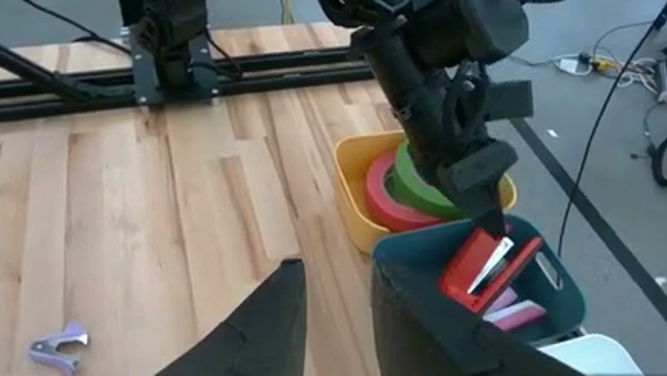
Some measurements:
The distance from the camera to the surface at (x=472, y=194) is 43.7 centimeters.
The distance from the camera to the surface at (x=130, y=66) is 78.0 centimeters.
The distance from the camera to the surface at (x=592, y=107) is 233.5 centimeters.
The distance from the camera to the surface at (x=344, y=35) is 92.4 centimeters.
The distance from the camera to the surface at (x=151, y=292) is 54.1 centimeters.
